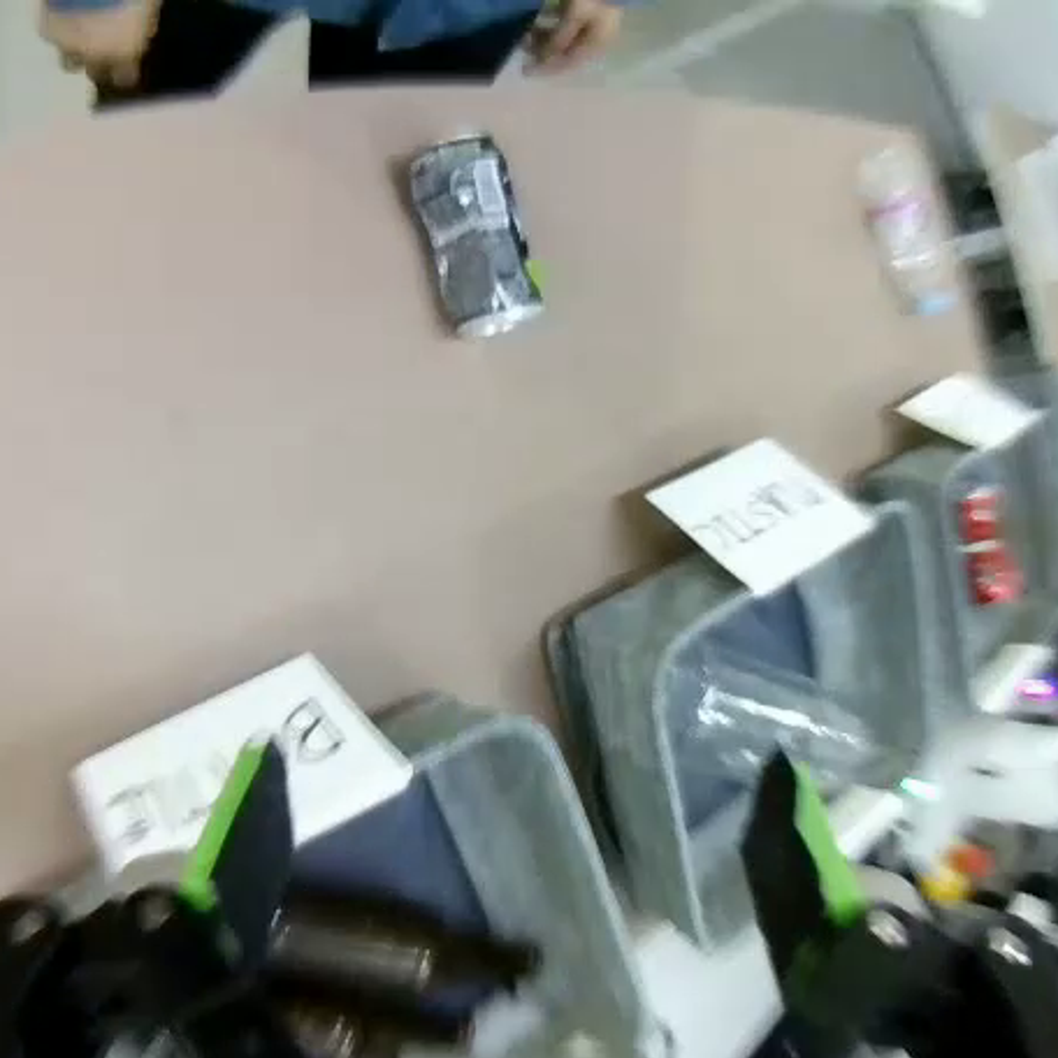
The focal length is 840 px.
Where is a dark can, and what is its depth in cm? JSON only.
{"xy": [465, 203], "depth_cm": 43.5}
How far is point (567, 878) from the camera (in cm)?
42.8
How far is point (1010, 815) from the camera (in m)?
0.780
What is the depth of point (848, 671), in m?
0.633
